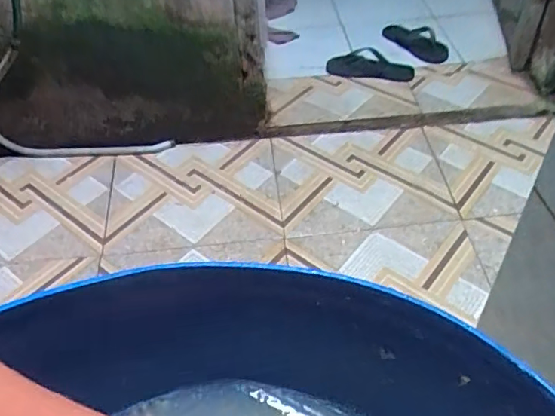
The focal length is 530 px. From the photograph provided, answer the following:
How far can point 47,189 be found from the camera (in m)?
1.256

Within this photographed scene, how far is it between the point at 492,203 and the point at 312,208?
41.1 cm

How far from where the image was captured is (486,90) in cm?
143.4

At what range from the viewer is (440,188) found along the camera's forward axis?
1.263 metres

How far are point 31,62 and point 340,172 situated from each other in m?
0.752

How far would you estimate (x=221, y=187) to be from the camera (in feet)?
4.163

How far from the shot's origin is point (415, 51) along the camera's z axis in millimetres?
1703

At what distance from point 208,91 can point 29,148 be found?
49.9 centimetres

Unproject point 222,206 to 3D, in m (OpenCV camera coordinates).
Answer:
(-0.131, -0.003, 1.241)

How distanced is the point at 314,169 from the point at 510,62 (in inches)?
26.31

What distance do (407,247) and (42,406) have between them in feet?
3.068

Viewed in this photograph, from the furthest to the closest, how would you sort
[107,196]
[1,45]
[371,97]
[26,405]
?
[371,97], [107,196], [1,45], [26,405]

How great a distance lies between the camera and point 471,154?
4.325ft

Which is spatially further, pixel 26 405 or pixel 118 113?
pixel 118 113

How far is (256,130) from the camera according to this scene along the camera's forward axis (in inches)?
54.04

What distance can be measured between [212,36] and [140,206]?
1.406 feet

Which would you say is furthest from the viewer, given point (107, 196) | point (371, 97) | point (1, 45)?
point (371, 97)

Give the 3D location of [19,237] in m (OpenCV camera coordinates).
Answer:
(-0.585, 0.066, 1.194)

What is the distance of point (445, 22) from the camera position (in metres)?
1.662

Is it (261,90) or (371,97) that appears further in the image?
(371,97)

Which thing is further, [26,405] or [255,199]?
[255,199]

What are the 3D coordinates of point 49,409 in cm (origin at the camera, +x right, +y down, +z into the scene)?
(-14.2, 12.6, 32.7)

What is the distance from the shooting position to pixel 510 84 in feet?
4.771
